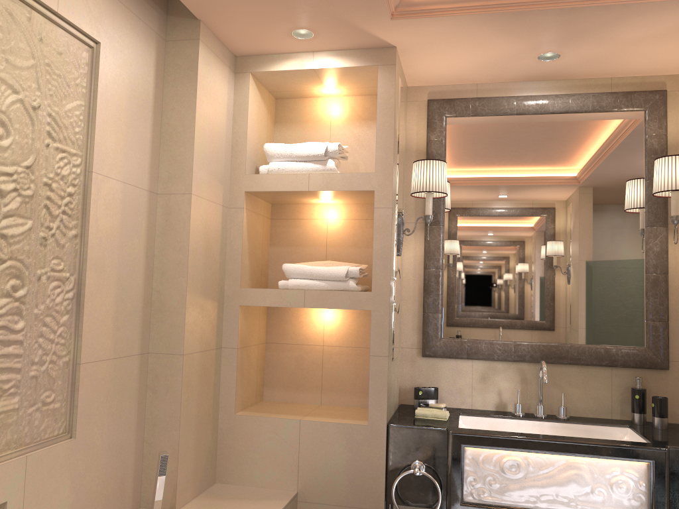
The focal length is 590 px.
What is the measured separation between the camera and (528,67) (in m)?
2.78

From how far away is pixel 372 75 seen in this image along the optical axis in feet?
8.97

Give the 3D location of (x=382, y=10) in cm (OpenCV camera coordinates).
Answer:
(17, -95, 228)

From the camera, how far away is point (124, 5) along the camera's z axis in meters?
2.14

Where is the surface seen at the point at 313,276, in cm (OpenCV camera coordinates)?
(-12, 10, 265)

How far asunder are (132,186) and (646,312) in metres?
2.33

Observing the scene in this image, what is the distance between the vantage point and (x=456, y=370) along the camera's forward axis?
2925 millimetres

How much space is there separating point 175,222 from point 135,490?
1.05 meters

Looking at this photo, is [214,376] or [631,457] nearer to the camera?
[631,457]

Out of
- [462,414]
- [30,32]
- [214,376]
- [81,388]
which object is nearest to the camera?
[30,32]

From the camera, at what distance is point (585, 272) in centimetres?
281

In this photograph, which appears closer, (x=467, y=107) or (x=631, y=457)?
(x=631, y=457)

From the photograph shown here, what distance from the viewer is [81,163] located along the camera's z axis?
1.96m

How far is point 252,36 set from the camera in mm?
2542

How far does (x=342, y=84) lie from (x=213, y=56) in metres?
0.65

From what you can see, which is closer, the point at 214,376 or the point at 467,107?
the point at 214,376

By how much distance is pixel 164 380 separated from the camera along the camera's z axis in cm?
232

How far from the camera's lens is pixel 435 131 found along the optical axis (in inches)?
118

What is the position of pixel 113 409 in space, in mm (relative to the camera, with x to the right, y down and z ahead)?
(-813, 556, 2112)

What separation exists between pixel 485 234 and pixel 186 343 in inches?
60.1

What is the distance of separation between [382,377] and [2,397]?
4.67ft

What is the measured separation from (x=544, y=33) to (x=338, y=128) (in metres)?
1.07

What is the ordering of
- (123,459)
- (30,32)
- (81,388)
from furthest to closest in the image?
1. (123,459)
2. (81,388)
3. (30,32)
